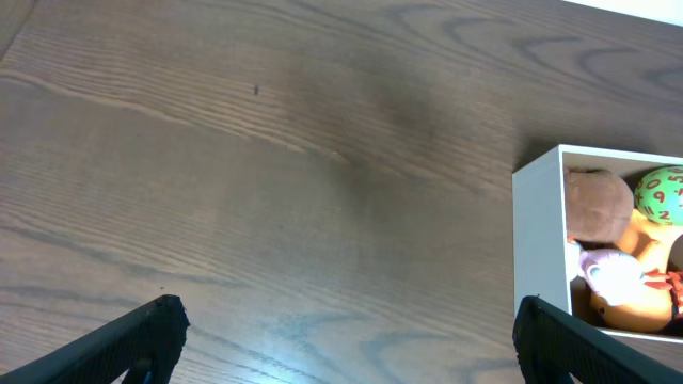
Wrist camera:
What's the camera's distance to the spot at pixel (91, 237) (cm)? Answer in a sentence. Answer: The spot at pixel (91, 237) appears at a camera distance of 42.7 cm.
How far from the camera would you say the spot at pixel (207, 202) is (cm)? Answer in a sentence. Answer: Relative to the camera, the spot at pixel (207, 202) sits at a depth of 44.3 cm.
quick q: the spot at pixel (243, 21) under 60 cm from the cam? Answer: Yes.
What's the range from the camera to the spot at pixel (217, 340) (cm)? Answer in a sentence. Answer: The distance between the lens and the spot at pixel (217, 340) is 40.2 cm.
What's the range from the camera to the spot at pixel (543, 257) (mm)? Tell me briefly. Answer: The depth of the spot at pixel (543, 257) is 367 mm.
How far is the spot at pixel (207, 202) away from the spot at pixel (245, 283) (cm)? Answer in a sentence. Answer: In the real scene, the spot at pixel (207, 202) and the spot at pixel (245, 283) are separated by 11.5 cm, point to point.
